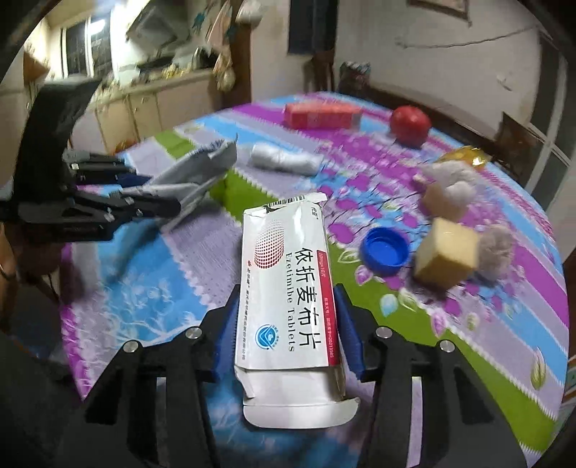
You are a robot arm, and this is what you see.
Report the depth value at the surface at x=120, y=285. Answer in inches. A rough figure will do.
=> About 5 in.
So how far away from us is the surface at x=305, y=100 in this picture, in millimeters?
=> About 518 mm.
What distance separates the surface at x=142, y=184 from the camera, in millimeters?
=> About 171 mm.
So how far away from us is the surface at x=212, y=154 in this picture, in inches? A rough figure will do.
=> About 6 in.
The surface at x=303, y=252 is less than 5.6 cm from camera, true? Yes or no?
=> No.
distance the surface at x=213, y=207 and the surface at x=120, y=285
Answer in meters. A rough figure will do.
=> About 0.11 m.
